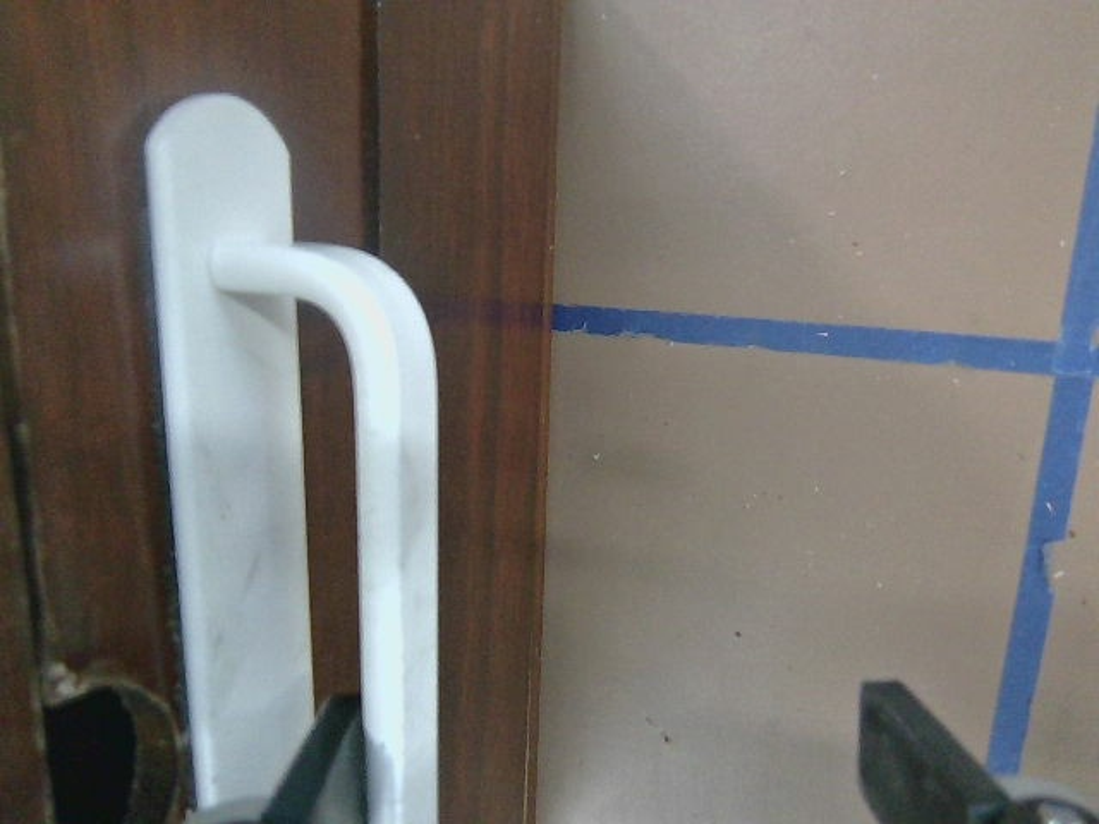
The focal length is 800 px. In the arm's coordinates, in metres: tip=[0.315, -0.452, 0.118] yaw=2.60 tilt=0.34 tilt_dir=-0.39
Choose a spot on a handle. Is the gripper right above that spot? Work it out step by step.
Handle: pixel (230, 273)
Spot straight below the gripper: (706, 530)
Offset right in the picture ≈ -0.044 m
Offset up in the picture ≈ 0.085 m
Picture right, in the arm's axes = (cos(yaw), sin(yaw)) = (cos(2.60), sin(2.60)) = (-0.857, 0.516)
Picture up, in the arm's axes = (-sin(yaw), cos(yaw)) = (-0.516, -0.857)
Move = offset right · picture right + offset up · picture up = -0.044 · (-0.857, 0.516) + 0.085 · (-0.516, -0.857) = (-0.006, -0.096) m
New position = tip + move = (0.315, -0.452) + (-0.006, -0.096) = (0.309, -0.548) m
Distance to move = √((-0.006)² + (-0.096)²) = 0.096 m
Lined up (within 0.02 m)? 0.096 ≥ 0.02, so no
